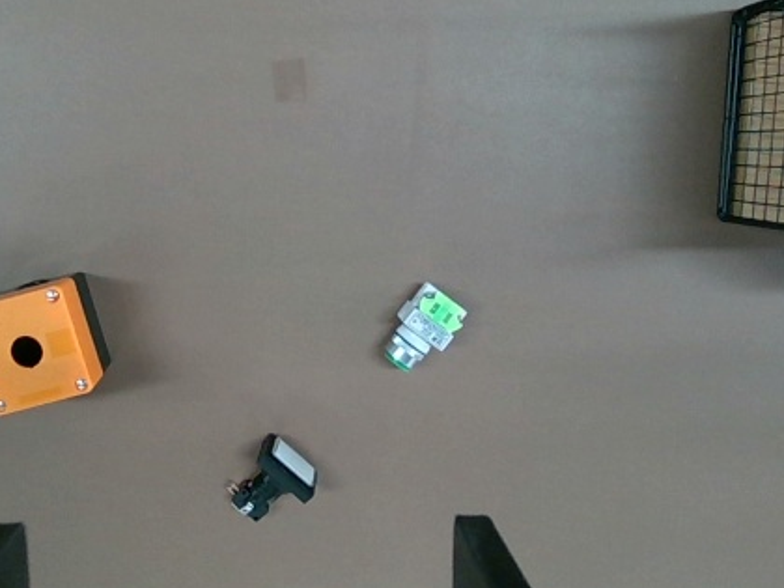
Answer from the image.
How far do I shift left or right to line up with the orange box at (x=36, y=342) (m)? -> Left 0.164 m
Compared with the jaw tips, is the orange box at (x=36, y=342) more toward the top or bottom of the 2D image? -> Top
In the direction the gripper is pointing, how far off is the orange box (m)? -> 0.331 m
